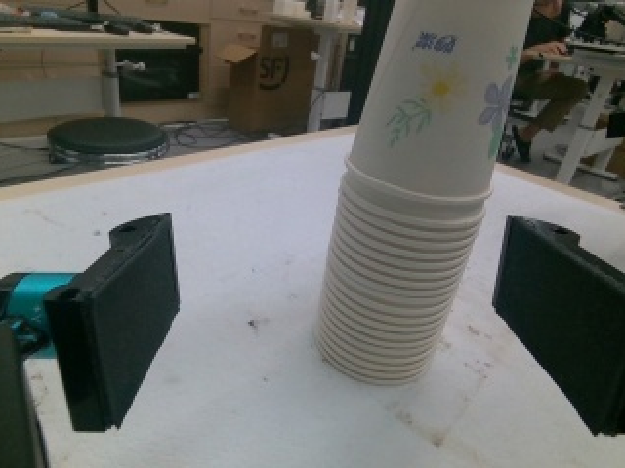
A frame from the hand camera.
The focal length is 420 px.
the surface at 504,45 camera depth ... 16.0 cm
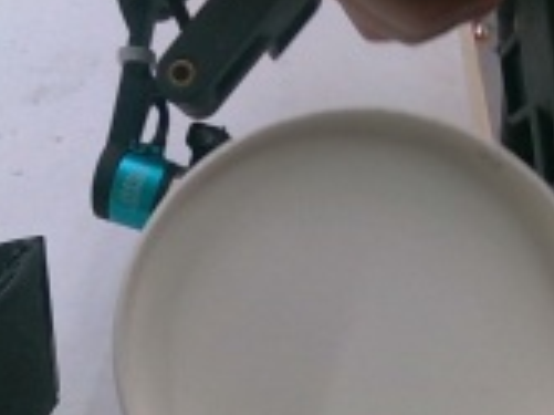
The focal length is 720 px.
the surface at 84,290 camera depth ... 26.1 cm
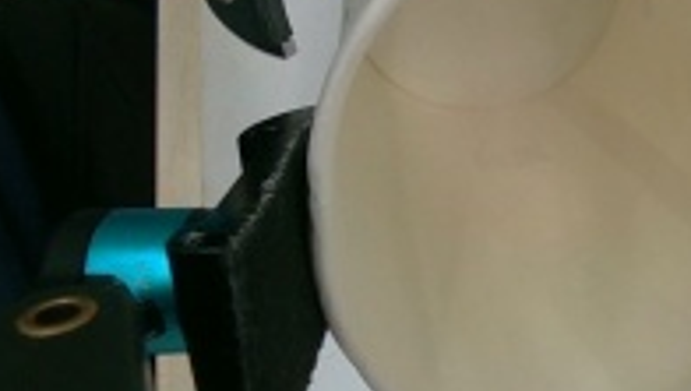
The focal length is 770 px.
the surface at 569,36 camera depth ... 15.0 cm
